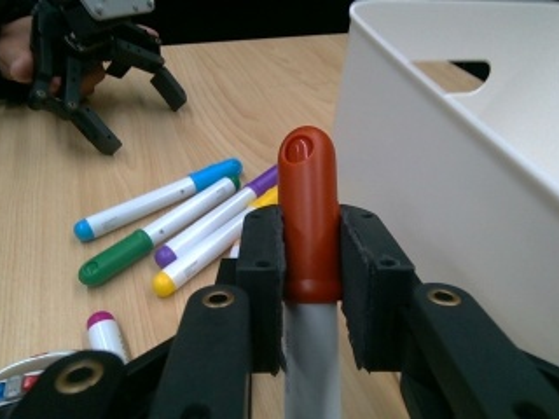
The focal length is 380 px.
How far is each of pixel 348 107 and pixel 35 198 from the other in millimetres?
239

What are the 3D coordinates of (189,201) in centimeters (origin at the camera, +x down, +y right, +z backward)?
(-0.6, -6.5, -27.5)

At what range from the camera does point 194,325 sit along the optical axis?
0.202ft

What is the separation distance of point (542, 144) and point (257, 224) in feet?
0.927

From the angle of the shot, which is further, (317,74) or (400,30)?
(317,74)

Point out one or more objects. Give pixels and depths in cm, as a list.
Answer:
- red cap (310, 196): 9.9 cm

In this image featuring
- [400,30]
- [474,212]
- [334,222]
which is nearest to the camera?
[334,222]

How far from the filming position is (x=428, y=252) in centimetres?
15.8

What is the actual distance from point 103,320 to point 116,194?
122mm

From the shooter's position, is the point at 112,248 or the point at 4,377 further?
the point at 112,248

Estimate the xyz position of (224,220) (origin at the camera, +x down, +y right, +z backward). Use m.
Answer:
(0.008, -0.039, -0.267)

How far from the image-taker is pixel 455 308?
0.066m

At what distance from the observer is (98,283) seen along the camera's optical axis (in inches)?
8.98

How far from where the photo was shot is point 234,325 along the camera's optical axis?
62mm

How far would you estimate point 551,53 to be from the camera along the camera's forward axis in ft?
0.852

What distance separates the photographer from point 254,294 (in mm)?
73

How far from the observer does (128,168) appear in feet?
1.047

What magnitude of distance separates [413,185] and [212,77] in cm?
36.2
